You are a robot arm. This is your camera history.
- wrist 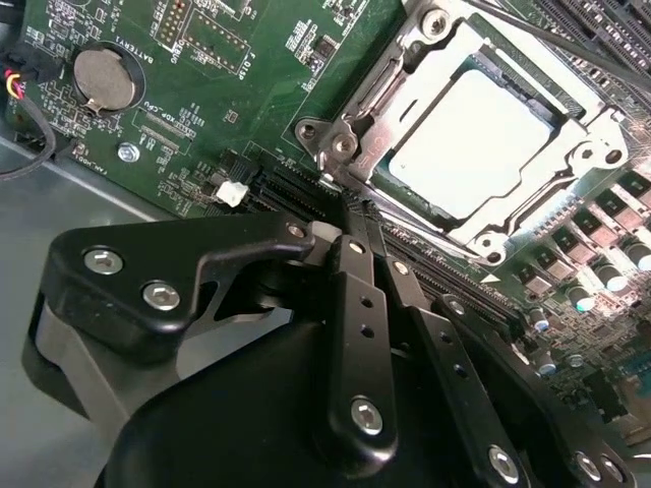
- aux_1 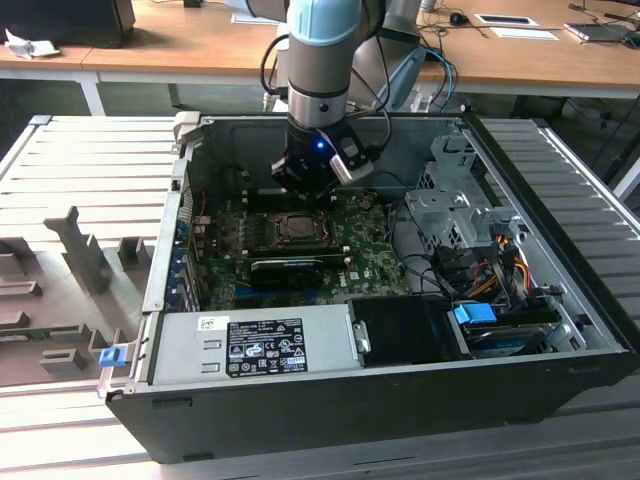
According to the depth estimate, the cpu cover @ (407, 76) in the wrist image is 13 cm from the camera.
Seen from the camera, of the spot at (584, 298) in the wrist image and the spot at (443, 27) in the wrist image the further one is the spot at (584, 298) in the wrist image.
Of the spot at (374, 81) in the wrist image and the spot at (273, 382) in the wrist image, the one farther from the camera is the spot at (374, 81) in the wrist image.
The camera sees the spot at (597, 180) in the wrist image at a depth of 15 cm.
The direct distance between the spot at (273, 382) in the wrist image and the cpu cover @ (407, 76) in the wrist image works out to 10 cm.
